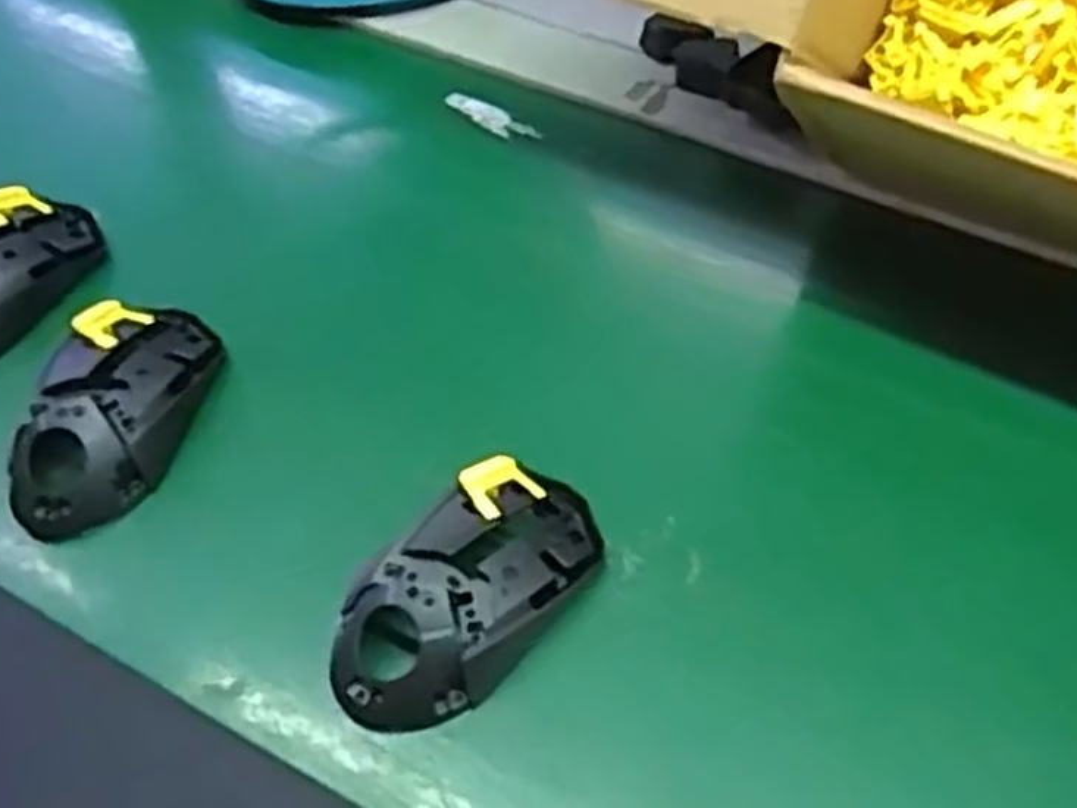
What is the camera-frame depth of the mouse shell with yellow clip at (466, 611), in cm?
43.7
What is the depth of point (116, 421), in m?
0.48
